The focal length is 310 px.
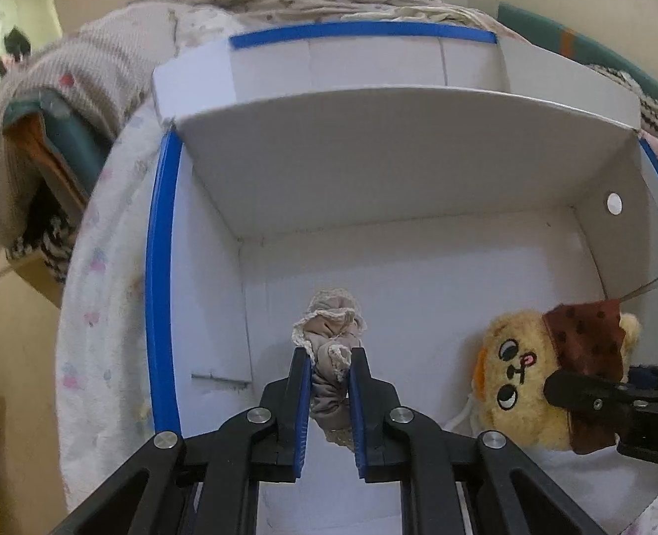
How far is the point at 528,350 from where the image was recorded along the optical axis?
142 millimetres

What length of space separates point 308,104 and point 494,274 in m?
0.18

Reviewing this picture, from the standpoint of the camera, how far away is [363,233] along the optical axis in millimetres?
232

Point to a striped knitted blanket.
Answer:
(68, 67)

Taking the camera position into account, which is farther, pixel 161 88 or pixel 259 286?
pixel 259 286

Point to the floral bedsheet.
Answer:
(99,296)

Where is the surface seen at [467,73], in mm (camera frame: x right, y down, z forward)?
(175, -248, 304)

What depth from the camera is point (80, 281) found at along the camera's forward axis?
240 mm

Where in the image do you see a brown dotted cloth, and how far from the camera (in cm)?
(587, 340), 12.0 cm

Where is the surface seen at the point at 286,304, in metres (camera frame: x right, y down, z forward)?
(-0.030, 0.026, 0.213)

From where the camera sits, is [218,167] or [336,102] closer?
[336,102]

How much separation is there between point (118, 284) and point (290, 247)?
0.18 metres

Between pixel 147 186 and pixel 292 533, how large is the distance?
40.1 cm

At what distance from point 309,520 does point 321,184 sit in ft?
0.71

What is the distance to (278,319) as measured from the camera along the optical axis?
20.9 centimetres

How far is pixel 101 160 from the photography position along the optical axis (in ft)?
1.10

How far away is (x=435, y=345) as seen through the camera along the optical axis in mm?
198

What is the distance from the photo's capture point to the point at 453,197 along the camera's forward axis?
212 mm

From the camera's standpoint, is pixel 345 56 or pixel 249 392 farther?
pixel 345 56

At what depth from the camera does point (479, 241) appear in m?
0.23
